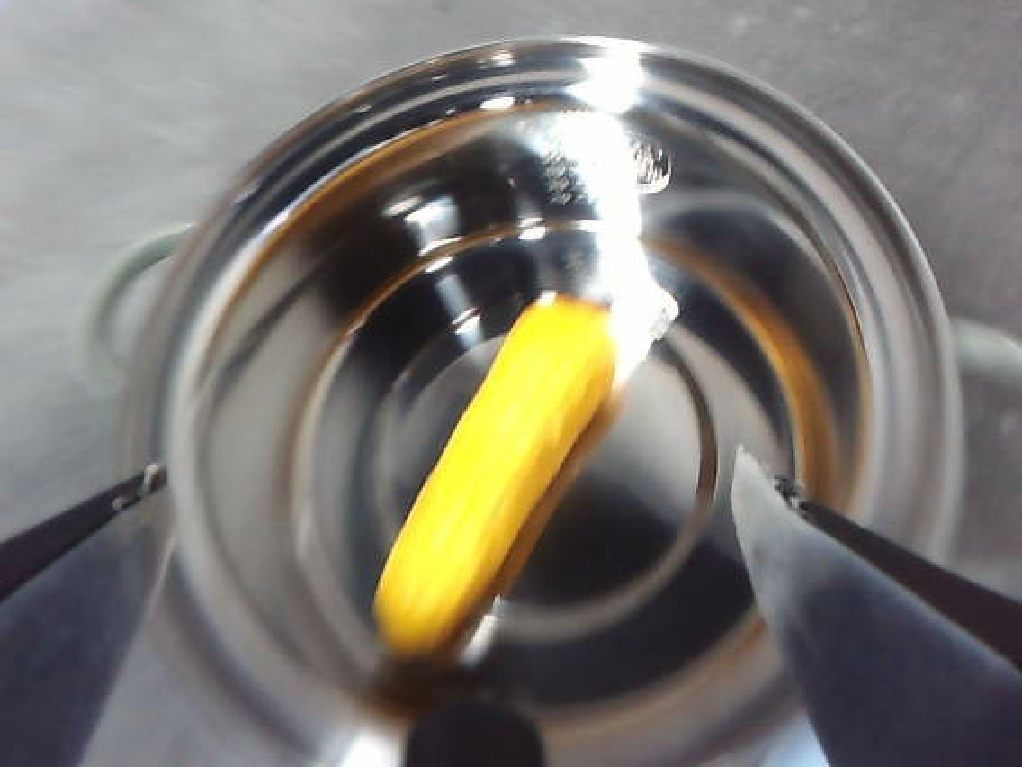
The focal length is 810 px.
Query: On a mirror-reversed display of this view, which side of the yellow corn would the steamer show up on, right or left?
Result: right
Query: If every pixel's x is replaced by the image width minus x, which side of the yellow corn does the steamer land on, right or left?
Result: right
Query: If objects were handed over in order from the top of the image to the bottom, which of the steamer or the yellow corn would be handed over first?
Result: the steamer
